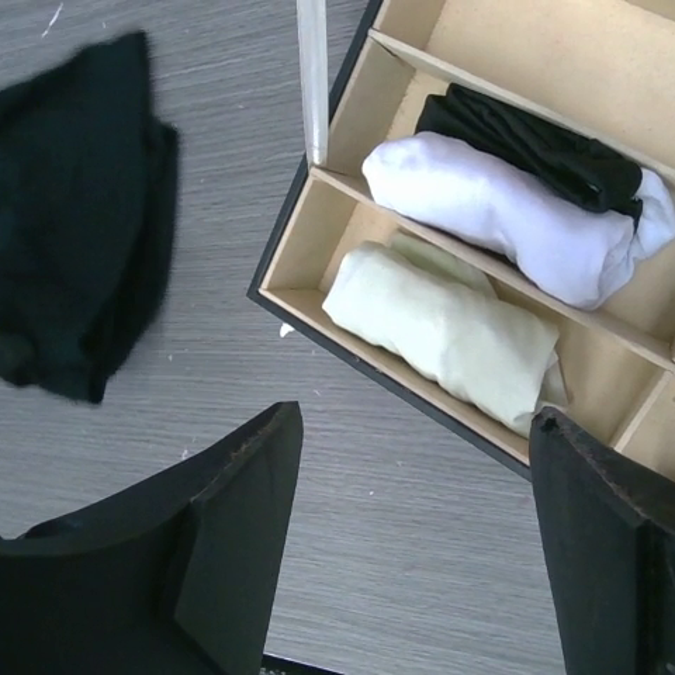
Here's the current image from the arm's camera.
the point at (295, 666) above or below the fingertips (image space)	Below.
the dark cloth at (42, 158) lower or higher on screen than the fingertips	Higher.
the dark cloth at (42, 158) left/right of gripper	Left.
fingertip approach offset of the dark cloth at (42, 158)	9.1 inches.
